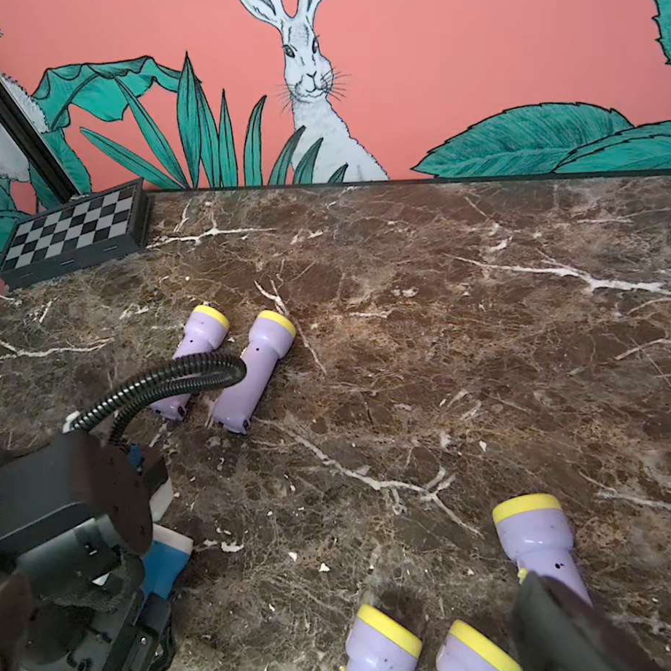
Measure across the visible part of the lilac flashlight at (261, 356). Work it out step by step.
Real span: about 12.1 cm
Edges: (226, 427), (282, 315)
Span in the image = sqrt((282 - 226)^2 + (427 - 315)^2) = 125 px
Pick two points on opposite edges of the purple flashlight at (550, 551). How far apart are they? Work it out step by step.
Real span: about 3.8 cm
Edges: (517, 562), (573, 544)
Span in the image = sqrt((573 - 517)^2 + (562 - 544)^2) = 59 px
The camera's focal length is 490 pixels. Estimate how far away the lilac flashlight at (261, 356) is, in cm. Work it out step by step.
Depth = focal length * real span / span in the image = 490 * 12.1 / 125 = 47.4 cm
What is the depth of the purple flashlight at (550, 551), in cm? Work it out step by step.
Depth = focal length * real span / span in the image = 490 * 3.8 / 59 = 31.6 cm
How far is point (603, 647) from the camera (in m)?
0.071
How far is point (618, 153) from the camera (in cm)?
56.0
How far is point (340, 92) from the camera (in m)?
0.625
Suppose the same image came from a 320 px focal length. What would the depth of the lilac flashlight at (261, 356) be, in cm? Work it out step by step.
Depth = focal length * real span / span in the image = 320 * 12.1 / 125 = 31.0 cm
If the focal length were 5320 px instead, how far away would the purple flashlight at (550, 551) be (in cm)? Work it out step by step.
Depth = focal length * real span / span in the image = 5320 * 3.8 / 59 = 342.6 cm
